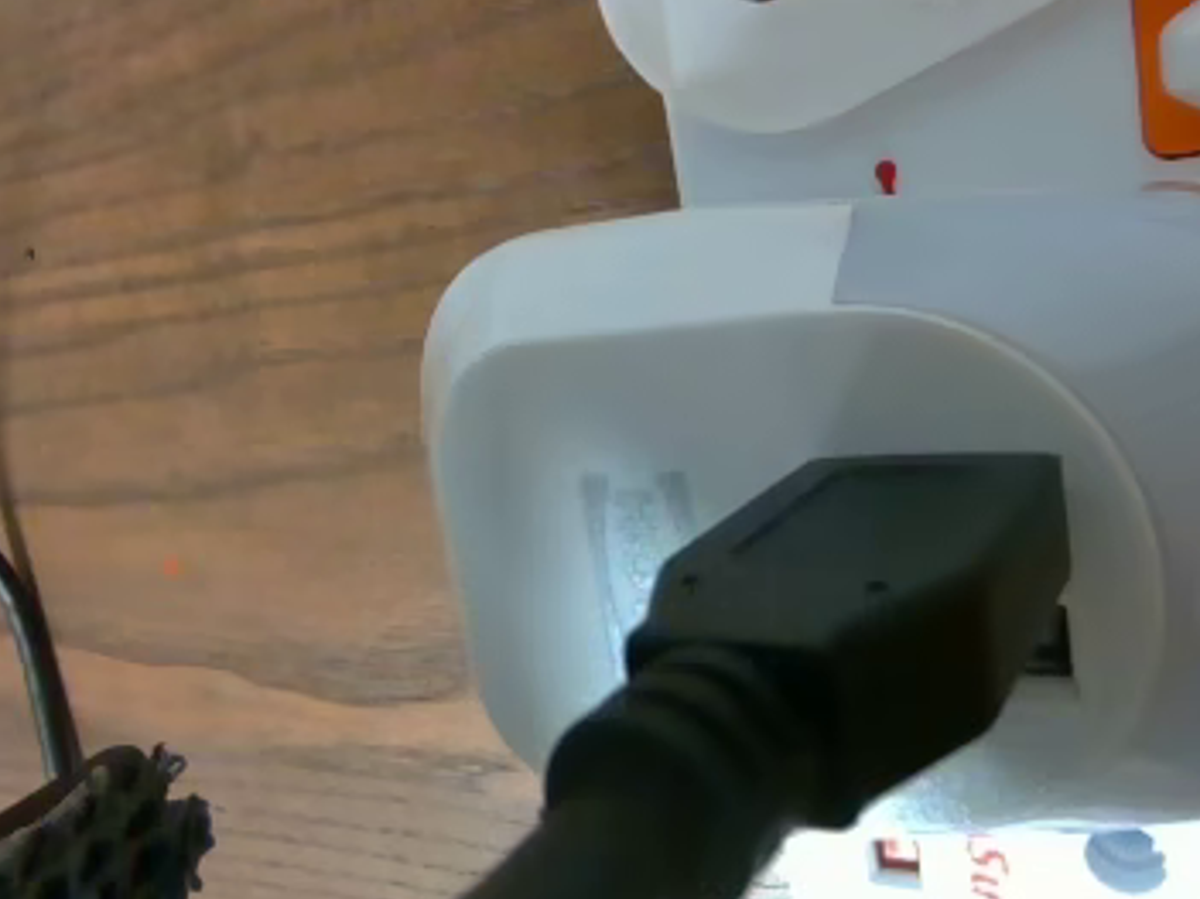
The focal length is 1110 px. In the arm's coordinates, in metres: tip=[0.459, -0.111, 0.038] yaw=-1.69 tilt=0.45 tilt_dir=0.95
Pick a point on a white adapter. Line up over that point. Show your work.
White adapter: at (685, 350)
Going straight down, the gripper lands at: (841, 599)
Error right in the picture ≈ 0.005 m (measured in the arm's xy plane; from this camera angle, the point appears left of the landing spot)
Error up in the picture ≈ 0.041 m
Picture right, in the arm's axes = (cos(yaw), sin(yaw)) = (cos(-1.69), sin(-1.69)) = (-0.119, -0.993)
Picture up, in the arm's axes = (-sin(yaw), cos(yaw)) = (0.993, -0.119)
Move = error right × picture right + error up × picture up = 0.005 × (-0.119, -0.993) + 0.041 × (0.993, -0.119) = (0.040, -0.010) m
Target = tip + move = (0.459, -0.111) + (0.040, -0.010) = (0.499, -0.121) m
Distance to move = √(0.040² + (-0.010)²) = 0.041 m
Lined up already (within 0.02 m)? 0.041 ≥ 0.02, so no
